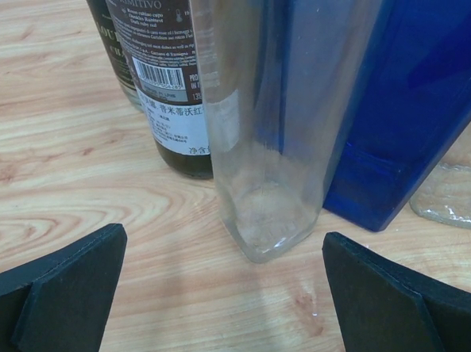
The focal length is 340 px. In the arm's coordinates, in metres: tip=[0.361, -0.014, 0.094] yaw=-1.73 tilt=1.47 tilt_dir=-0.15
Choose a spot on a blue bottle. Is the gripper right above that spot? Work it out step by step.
Blue bottle: at (454, 43)
Going straight down, the gripper lands at: (235, 296)
Gap right in the image ≈ 0.084 m
Gap up in the image ≈ 0.042 m
Image right, in the arm's axes = (cos(yaw), sin(yaw)) = (cos(-1.73), sin(-1.73)) = (-0.159, -0.987)
Image up, in the arm's axes = (-sin(yaw), cos(yaw)) = (0.987, -0.159)
Move = gap right · image right + gap up · image up = 0.084 · (-0.159, -0.987) + 0.042 · (0.987, -0.159) = (0.028, -0.090) m
Target = tip + move = (0.361, -0.014) + (0.028, -0.090) = (0.389, -0.104) m
Distance to move = √(0.028² + (-0.090)²) = 0.094 m
Lined up (within 0.02 m)? 0.094 ≥ 0.02, so no
